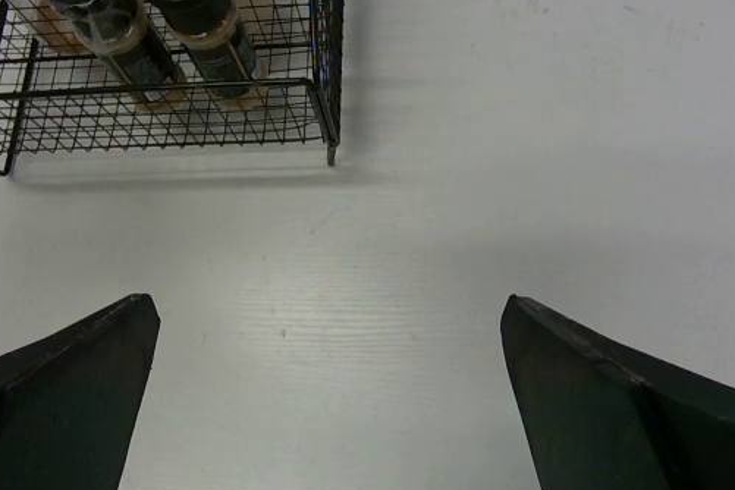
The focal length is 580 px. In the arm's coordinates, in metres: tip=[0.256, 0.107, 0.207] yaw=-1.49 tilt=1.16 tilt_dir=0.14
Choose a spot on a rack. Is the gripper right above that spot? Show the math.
Rack: pixel (154, 126)
Going straight down, the gripper lands at: (380, 363)
Offset right in the picture ≈ -0.158 m
Offset up in the picture ≈ 0.168 m
Picture right, in the arm's axes = (cos(yaw), sin(yaw)) = (cos(-1.49), sin(-1.49)) = (0.081, -0.997)
Picture up, in the arm's axes = (-sin(yaw), cos(yaw)) = (0.997, 0.081)
Move = offset right × picture right + offset up × picture up = -0.158 × (0.081, -0.997) + 0.168 × (0.997, 0.081) = (0.155, 0.171) m
Target = tip + move = (0.256, 0.107) + (0.155, 0.171) = (0.411, 0.278) m
Distance to move = √(0.155² + 0.171²) = 0.231 m
Lined up (within 0.02 m)? 0.231 ≥ 0.02, so no
